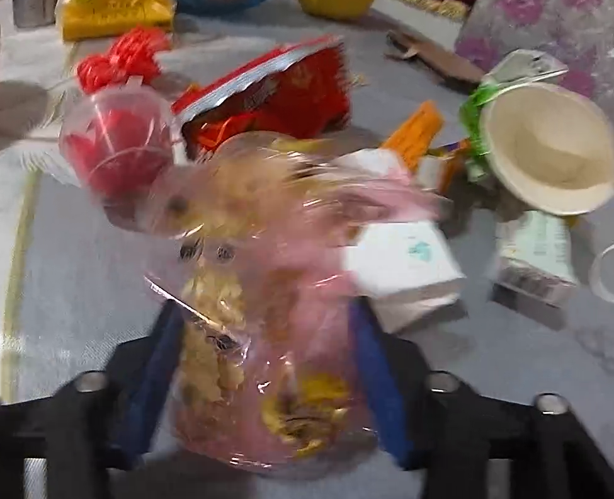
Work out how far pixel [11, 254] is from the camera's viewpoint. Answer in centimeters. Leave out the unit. 13.1
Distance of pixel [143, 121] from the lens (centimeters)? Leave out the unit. 14.2
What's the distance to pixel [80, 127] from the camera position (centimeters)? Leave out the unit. 13.7
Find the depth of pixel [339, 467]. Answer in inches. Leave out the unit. 4.5
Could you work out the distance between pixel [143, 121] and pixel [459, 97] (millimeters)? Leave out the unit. 350
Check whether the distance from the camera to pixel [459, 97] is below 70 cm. Yes.
